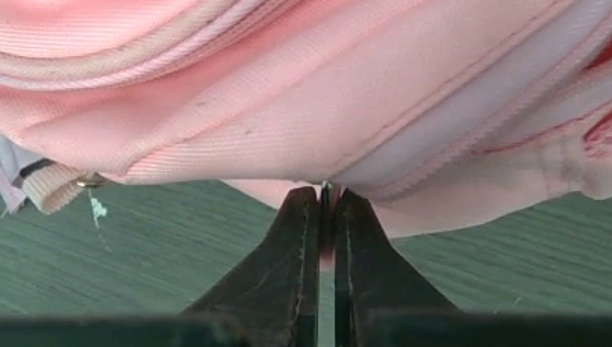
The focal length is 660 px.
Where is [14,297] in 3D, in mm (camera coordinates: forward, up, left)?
(346, -63, 148)

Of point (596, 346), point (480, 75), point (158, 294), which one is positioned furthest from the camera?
point (158, 294)

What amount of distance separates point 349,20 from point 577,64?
4.2cm

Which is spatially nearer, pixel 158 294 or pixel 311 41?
pixel 311 41

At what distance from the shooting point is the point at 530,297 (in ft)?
0.813

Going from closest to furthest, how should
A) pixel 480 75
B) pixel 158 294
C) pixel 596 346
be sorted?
pixel 596 346, pixel 480 75, pixel 158 294

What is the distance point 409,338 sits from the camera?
1.35 inches

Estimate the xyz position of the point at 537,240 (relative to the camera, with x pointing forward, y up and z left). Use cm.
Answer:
(24.7, -2.5, -8.8)

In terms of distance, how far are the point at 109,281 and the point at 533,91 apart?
25.4 centimetres

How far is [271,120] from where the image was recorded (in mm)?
128

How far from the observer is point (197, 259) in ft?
0.998

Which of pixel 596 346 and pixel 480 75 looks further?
pixel 480 75

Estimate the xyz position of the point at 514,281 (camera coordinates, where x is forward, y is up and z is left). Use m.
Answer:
(0.250, -0.041, -0.080)

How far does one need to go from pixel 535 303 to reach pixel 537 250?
0.066 feet

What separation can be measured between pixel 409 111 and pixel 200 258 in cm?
20.1

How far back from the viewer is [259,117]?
12.9 centimetres

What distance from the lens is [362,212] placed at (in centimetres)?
12.5

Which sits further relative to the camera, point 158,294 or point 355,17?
point 158,294

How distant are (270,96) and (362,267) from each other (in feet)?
0.144

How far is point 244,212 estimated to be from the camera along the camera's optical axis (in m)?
0.295

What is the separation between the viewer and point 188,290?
0.306m

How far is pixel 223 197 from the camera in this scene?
299mm

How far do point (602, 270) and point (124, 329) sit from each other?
237 millimetres
